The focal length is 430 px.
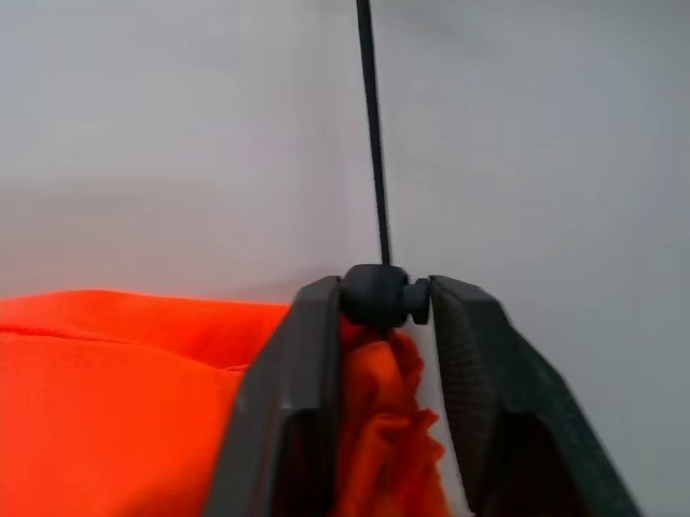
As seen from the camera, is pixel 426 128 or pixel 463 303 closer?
pixel 463 303

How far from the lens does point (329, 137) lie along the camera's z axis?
12.3cm

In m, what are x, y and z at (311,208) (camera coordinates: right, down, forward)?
(-0.009, -0.014, 0.115)

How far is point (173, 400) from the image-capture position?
0.277ft

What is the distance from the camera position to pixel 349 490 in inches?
2.87

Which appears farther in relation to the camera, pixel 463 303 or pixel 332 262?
pixel 332 262

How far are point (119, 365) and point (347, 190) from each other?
70mm

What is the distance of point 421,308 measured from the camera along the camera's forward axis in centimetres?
9.3

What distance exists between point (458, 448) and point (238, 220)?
7.4 centimetres

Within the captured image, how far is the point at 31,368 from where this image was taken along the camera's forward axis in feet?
0.28

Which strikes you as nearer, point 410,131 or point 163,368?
point 163,368

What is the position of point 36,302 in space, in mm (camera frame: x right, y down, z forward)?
(-66, 9, 90)

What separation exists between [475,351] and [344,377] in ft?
0.09

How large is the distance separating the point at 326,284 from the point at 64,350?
5.4cm

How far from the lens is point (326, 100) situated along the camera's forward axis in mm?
128

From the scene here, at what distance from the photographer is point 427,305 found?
9.5cm

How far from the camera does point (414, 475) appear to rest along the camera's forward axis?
0.08m
